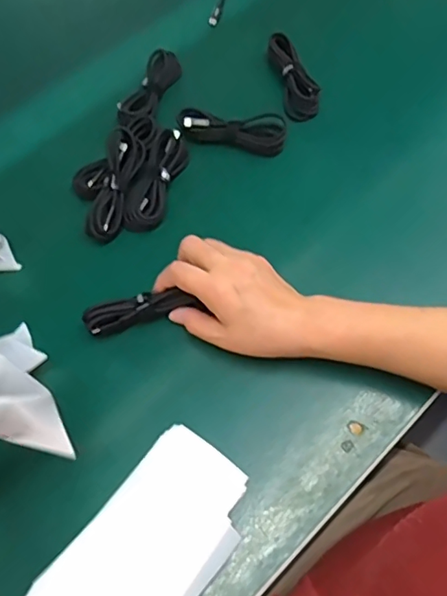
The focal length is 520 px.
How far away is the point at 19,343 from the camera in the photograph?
43.7 centimetres

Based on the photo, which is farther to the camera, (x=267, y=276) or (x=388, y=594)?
(x=267, y=276)

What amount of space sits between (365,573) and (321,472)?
0.446 feet

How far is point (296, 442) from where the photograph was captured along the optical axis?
0.408 m

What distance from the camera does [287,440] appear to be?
0.411 meters

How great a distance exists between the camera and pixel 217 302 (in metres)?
0.412

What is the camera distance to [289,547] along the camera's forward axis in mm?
371

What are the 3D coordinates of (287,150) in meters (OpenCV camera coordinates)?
(0.068, -0.155, 0.553)

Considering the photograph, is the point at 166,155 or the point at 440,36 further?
the point at 440,36

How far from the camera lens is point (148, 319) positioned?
1.482 ft

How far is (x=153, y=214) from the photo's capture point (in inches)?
19.73

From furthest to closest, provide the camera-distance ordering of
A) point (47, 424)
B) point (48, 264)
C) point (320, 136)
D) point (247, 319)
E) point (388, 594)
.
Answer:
point (320, 136) > point (48, 264) > point (247, 319) > point (47, 424) > point (388, 594)

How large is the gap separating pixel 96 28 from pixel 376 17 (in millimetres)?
368

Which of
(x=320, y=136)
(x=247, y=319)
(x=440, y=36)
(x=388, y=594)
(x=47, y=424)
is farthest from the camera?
(x=440, y=36)

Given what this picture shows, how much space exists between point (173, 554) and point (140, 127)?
16.06 inches

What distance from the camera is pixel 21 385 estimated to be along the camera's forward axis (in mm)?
311

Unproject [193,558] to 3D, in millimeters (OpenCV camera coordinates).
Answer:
(-22, 189, 367)

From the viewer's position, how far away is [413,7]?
0.693 meters

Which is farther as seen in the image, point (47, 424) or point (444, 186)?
point (444, 186)

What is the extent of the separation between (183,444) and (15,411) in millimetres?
144

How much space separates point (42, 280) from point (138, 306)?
11.7 cm

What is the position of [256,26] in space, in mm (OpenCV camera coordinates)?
(41, -325, 639)

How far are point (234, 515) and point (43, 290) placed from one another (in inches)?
10.70
